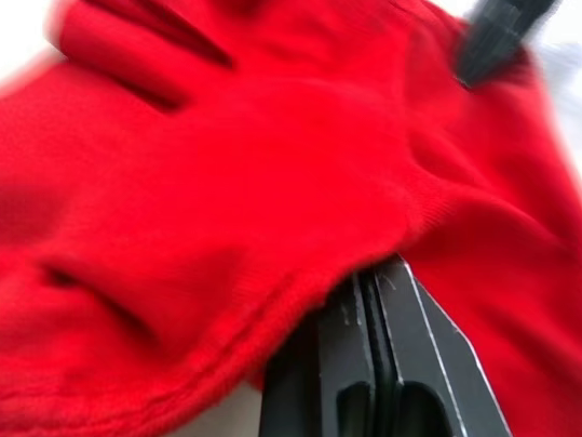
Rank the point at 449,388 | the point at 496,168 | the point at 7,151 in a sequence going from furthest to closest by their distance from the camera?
the point at 496,168 → the point at 7,151 → the point at 449,388

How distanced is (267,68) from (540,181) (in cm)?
11.5

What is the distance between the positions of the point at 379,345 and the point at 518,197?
0.409ft

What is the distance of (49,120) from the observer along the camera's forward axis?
13.7 cm

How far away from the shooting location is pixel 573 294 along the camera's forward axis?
13.4 cm

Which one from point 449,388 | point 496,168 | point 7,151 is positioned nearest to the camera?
point 449,388

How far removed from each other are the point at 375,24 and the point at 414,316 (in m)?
0.156

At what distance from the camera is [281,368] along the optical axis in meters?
0.060

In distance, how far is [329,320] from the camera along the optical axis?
63 millimetres

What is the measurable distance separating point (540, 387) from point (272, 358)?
9.9cm

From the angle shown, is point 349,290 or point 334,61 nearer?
point 349,290

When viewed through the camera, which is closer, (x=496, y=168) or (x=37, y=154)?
(x=37, y=154)

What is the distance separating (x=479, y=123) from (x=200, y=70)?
0.406ft

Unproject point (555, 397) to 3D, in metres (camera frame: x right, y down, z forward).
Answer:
(0.076, 0.051, 0.118)

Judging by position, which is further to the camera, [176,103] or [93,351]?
[176,103]

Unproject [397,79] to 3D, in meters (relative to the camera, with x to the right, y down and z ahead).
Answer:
(0.043, -0.056, 0.171)

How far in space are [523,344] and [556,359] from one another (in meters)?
0.010

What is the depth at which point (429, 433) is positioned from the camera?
0.057 m

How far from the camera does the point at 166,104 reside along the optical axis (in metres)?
0.149

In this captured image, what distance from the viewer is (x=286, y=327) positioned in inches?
2.45

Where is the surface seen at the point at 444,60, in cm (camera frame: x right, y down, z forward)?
(7.5, -7.7, 20.3)

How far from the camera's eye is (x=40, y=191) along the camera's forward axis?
11.9 cm

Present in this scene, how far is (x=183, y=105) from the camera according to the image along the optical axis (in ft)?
0.480
